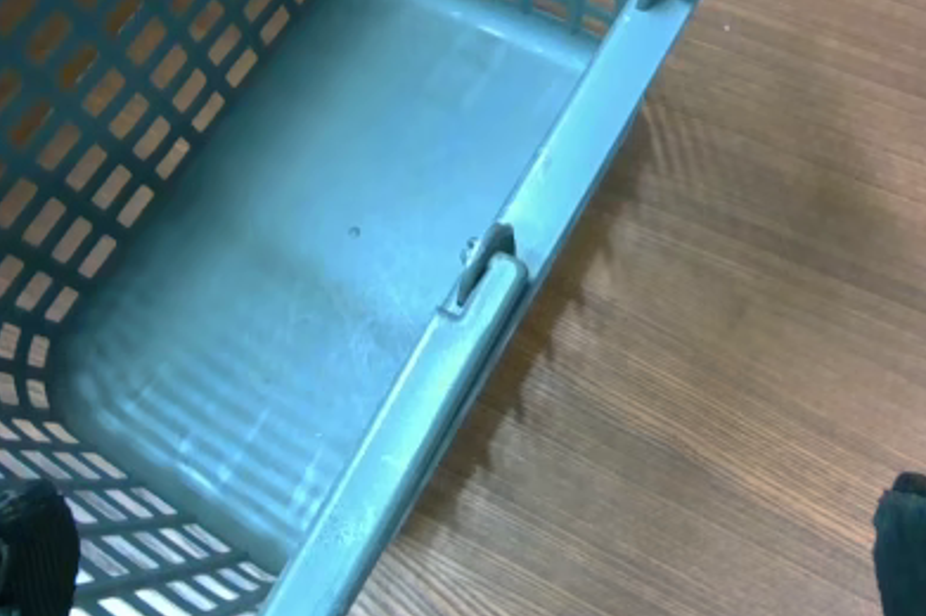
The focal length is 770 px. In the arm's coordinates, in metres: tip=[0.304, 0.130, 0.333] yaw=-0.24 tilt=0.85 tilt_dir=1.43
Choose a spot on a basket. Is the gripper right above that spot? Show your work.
Basket: pixel (183, 84)
Spot straight below the gripper: (541, 555)
Error right in the image: about -0.202 m
Error up in the image: about 0.252 m
Image right, in the arm's axes = (cos(yaw), sin(yaw)) = (cos(-0.24), sin(-0.24)) = (0.971, -0.238)
Image up, in the arm's axes = (-sin(yaw), cos(yaw)) = (0.238, 0.971)
Move = error right * image right + error up * image up = -0.202 * (0.971, -0.238) + 0.252 * (0.238, 0.971) = (-0.136, 0.293) m
New position = tip + move = (0.304, 0.130) + (-0.136, 0.293) = (0.168, 0.423) m
Length of the move = sqrt((-0.136)^2 + 0.293^2) = 0.323 m
Lined up (within 0.02 m)? 0.323 >= 0.02, so no
